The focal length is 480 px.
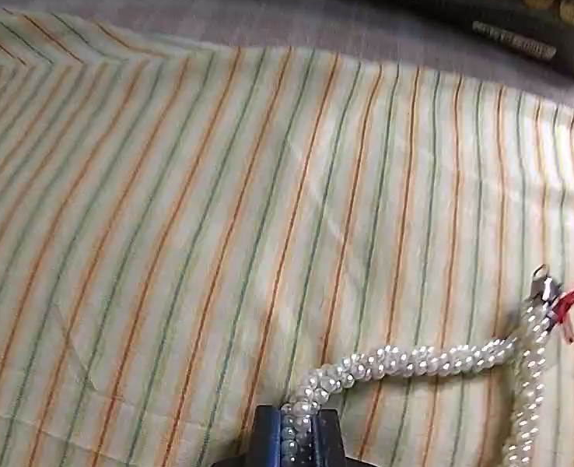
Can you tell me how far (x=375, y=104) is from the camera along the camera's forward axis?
0.18 m

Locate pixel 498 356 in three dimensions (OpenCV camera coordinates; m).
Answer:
(0.067, 0.037, 0.136)

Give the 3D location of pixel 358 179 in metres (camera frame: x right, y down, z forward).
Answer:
(0.025, -0.019, 0.165)

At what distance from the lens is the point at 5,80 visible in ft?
0.58

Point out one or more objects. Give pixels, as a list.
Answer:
- white pearl necklace [414,360]

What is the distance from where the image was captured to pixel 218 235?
149 mm

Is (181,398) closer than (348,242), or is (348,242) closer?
(181,398)

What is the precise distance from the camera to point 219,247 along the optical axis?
147 millimetres

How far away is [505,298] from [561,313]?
0.076ft

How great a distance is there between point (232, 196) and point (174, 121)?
0.128 feet

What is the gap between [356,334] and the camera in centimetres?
13.8

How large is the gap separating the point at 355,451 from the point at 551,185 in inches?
5.13

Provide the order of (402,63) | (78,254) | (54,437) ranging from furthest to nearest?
(402,63), (78,254), (54,437)

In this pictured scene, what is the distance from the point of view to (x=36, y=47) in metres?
0.19

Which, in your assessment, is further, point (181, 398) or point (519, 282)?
point (519, 282)

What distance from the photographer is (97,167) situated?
15.7cm

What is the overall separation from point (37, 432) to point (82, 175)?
0.09 m

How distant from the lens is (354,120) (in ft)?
0.58
